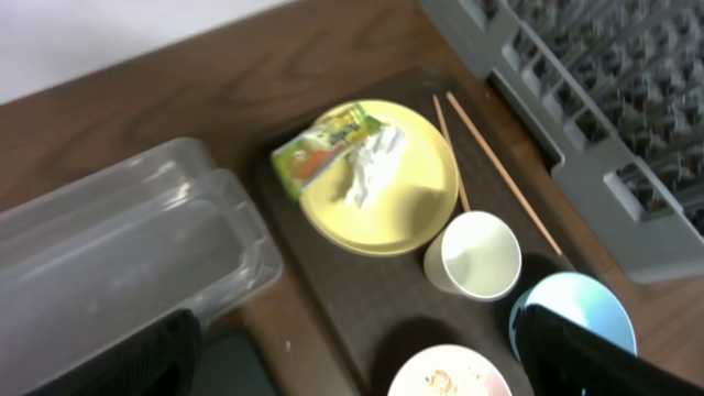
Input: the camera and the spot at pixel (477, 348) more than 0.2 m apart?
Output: yep
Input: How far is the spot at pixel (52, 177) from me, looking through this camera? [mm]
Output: 379 mm
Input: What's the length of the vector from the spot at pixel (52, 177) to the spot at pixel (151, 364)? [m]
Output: 0.416 m
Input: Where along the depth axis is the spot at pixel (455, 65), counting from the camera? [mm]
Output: 492 mm
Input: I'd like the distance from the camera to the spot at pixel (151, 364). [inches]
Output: 3.0 in
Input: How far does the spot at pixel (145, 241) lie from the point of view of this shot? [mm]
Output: 366 mm
